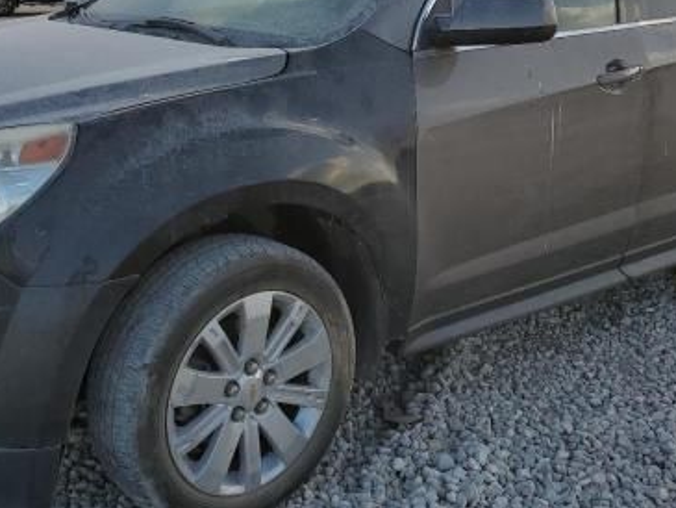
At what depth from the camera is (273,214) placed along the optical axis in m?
3.10

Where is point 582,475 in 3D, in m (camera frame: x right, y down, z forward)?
(0.76, 0.69, 3.45)

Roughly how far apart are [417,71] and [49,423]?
1.50 metres

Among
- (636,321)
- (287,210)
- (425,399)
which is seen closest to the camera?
(287,210)

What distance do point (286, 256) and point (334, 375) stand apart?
1.37ft

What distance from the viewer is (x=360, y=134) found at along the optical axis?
3105mm

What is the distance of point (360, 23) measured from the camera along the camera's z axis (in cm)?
323

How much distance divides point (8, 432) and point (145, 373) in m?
0.36

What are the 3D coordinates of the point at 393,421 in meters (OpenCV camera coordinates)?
(0.19, 0.57, 3.72)

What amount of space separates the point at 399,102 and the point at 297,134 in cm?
41

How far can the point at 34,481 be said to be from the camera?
2.67 meters

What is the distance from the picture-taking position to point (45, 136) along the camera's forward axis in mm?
2599

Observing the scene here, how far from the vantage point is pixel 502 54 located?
3.50 m

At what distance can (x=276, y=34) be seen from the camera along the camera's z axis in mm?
3318

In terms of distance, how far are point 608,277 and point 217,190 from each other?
1.91m

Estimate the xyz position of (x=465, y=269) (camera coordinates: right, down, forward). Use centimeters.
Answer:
(41, 5, 353)

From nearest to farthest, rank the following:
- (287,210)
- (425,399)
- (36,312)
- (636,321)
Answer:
1. (36,312)
2. (287,210)
3. (425,399)
4. (636,321)

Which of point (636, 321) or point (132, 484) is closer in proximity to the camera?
point (132, 484)

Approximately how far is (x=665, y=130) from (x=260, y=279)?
6.43 feet

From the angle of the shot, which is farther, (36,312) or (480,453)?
(480,453)

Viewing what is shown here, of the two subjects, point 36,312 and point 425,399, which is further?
point 425,399

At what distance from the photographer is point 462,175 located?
340 cm

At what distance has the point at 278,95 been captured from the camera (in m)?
2.97
